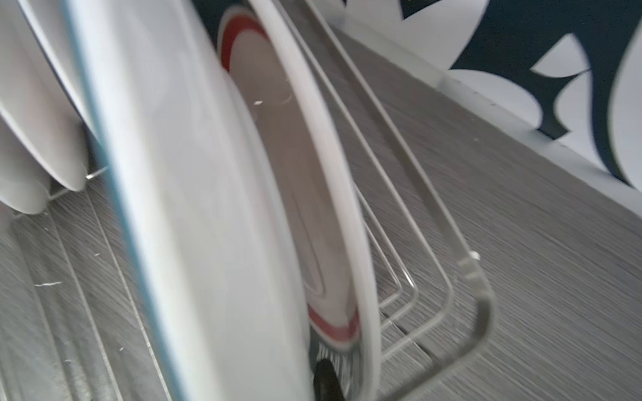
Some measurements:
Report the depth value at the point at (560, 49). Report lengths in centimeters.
23.8 centimeters
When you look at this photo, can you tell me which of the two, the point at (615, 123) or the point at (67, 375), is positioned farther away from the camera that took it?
the point at (615, 123)
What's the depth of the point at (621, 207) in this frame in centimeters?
27.0 centimeters
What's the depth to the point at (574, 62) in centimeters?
23.9 centimeters
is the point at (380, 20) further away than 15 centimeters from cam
yes
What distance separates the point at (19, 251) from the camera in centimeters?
24.1 centimeters
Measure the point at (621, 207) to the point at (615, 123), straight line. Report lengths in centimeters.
6.8 centimeters
